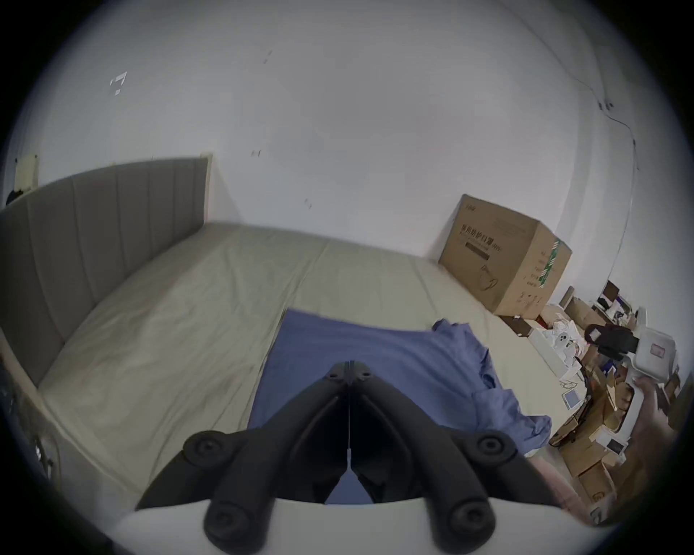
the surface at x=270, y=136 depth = 83.9 cm
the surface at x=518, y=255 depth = 72.2 cm
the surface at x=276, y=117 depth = 79.2 cm
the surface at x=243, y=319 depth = 44.3 cm
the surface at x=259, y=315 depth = 47.3 cm
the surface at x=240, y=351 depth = 36.7 cm
